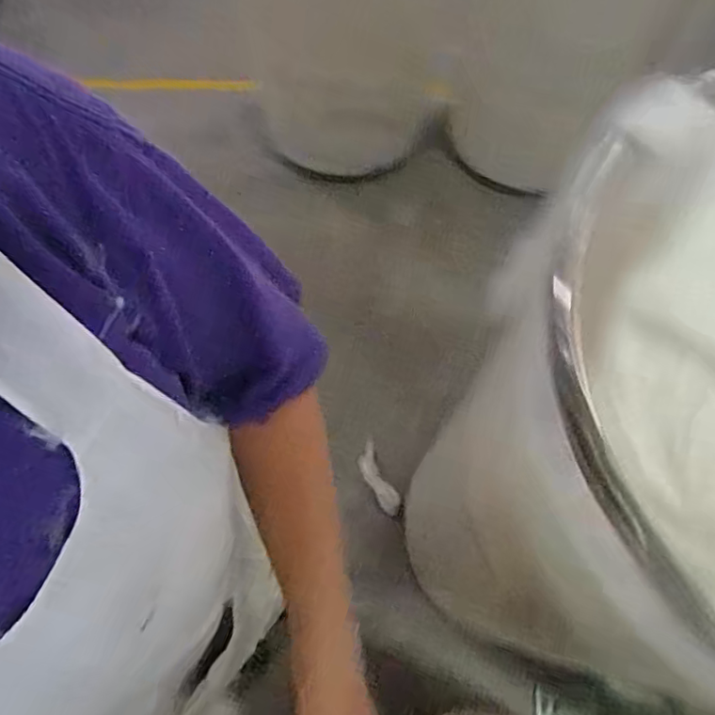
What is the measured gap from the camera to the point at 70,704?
0.883 feet

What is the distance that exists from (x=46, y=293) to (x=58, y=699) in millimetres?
193

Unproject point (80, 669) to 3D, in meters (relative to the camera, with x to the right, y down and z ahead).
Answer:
(-0.129, 0.146, 0.264)

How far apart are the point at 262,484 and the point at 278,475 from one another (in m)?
0.013

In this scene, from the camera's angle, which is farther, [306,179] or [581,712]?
[306,179]

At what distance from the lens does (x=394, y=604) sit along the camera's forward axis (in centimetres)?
132.0

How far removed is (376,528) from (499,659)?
1.237 ft

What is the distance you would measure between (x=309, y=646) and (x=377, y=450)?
40.64 inches

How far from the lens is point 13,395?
20.3cm

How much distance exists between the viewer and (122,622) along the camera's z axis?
0.271 metres

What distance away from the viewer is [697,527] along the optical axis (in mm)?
434

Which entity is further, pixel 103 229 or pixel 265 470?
pixel 265 470

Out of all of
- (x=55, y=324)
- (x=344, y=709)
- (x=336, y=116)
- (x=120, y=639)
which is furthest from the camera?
(x=336, y=116)

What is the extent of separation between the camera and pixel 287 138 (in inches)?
64.25

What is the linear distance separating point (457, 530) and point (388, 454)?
0.770 ft

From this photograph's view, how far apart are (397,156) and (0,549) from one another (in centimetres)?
152.7

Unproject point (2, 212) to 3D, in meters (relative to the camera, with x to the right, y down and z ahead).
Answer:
(-0.118, -0.048, 0.189)

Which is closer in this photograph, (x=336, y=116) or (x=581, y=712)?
(x=581, y=712)

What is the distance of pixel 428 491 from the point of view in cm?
131.7

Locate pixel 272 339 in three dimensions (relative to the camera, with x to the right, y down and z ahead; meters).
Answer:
(-0.048, -0.010, 0.321)

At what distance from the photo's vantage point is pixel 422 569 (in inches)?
50.96

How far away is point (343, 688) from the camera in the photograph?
344mm

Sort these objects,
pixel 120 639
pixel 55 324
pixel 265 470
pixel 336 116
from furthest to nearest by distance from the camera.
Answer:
1. pixel 336 116
2. pixel 265 470
3. pixel 120 639
4. pixel 55 324
